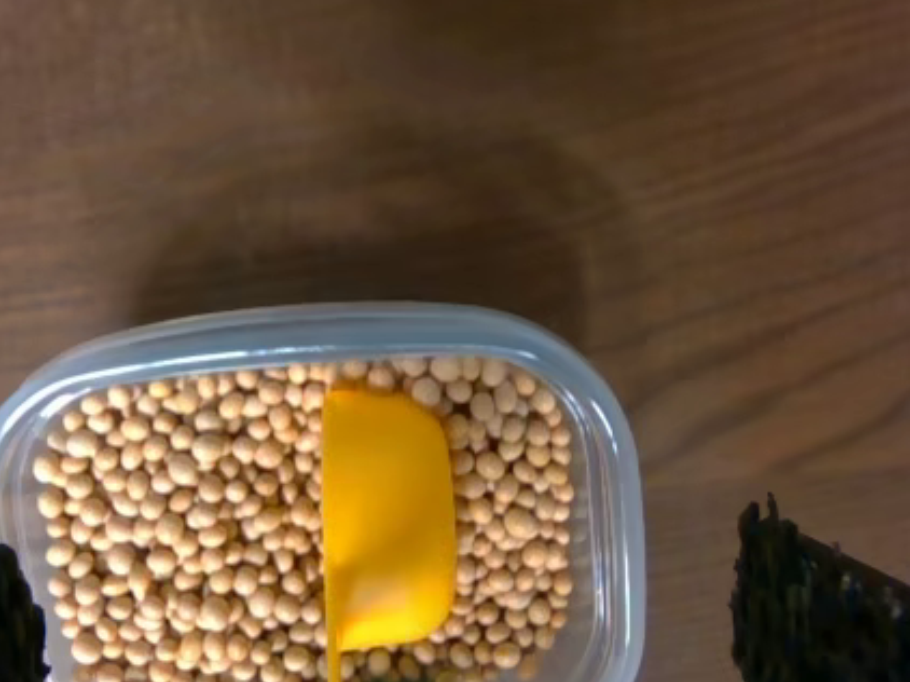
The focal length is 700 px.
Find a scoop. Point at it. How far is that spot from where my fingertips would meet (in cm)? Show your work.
Where the fingertips would meet: pixel (362, 607), depth ~ 9.5 cm
Scoop: pixel (387, 471), depth ~ 16.6 cm
Forward = object depth - fingertip depth = 16.6 - 9.5 = 7.1 cm
Right of the fingertips ~ 0.6 cm
Down from the fingertips ~ -0.6 cm
Straight-line distance = sqrt(forward**2 + right**2 + down**2) = sqrt(7.1**2 + 0.6**2 + (-0.6)**2) = 7.2 cm
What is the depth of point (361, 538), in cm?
16.3
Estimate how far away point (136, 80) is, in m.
0.222
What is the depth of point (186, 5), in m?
0.218
